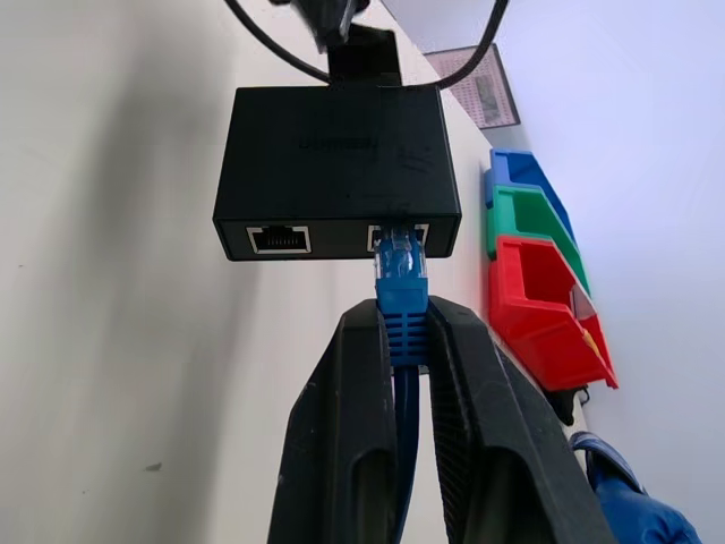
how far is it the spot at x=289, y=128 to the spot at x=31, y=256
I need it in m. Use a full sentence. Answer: The 3D distance between the spot at x=289, y=128 and the spot at x=31, y=256 comes to 0.105 meters.
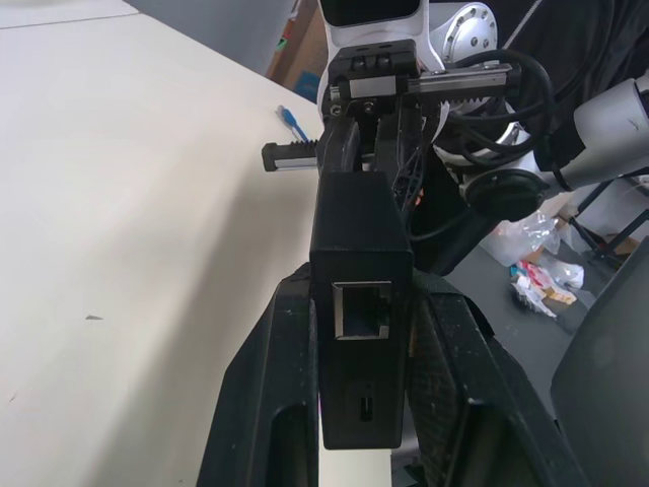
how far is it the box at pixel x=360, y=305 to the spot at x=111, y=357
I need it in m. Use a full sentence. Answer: The 3D distance between the box at pixel x=360, y=305 and the spot at x=111, y=357 comes to 0.149 meters.
